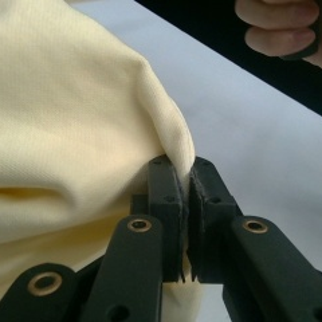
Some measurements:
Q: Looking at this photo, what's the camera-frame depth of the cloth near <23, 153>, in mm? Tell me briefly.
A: Close to 91 millimeters.
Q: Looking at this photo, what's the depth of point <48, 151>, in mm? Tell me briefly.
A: Close to 96 millimeters.
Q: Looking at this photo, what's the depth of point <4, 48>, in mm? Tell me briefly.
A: Close to 91 millimeters.
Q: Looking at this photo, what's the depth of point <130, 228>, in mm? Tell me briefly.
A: Close to 72 millimeters.
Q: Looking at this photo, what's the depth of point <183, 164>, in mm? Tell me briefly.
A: Close to 111 millimeters.
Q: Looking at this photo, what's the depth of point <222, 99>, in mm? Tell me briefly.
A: Close to 388 millimeters.
